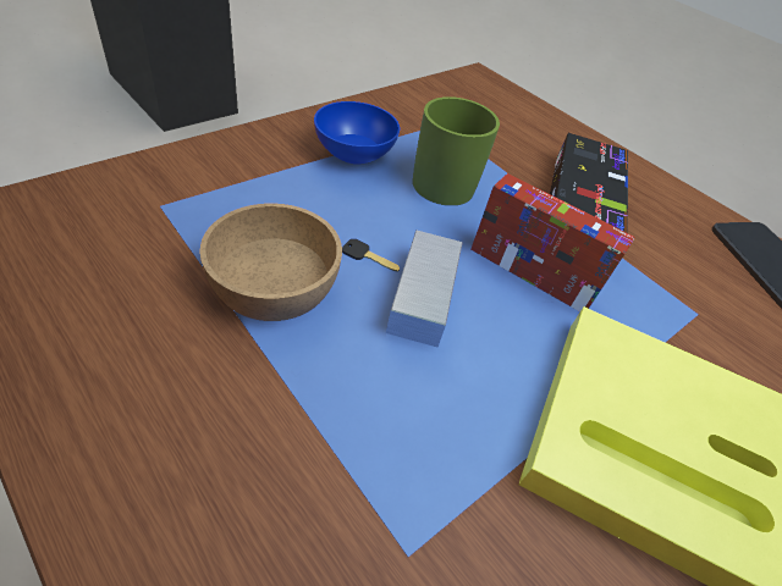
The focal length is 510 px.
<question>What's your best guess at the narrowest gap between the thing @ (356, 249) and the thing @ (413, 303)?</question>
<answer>0.2 inches</answer>
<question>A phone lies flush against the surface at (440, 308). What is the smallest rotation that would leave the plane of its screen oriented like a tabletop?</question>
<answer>0°</answer>
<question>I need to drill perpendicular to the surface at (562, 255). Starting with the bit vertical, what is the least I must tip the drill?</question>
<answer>90°</answer>
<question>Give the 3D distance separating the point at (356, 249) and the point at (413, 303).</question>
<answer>3.8 inches</answer>
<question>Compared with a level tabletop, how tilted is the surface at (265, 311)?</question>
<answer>77°</answer>
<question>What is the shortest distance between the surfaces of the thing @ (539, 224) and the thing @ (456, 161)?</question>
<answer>1.9 inches</answer>
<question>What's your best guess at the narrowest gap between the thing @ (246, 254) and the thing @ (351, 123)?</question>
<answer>4.3 inches</answer>
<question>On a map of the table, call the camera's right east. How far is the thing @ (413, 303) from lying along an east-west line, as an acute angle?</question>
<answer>77°</answer>
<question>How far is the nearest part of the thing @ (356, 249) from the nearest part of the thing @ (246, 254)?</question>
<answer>0.7 inches</answer>
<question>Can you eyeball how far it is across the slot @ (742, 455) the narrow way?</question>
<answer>0.6 inches</answer>
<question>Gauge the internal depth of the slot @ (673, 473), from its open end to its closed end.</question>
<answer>0.8 inches</answer>
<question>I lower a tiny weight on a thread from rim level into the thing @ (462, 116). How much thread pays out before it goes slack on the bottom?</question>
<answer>3.1 inches</answer>
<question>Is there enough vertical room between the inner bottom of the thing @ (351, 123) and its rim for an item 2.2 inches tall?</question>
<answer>no</answer>
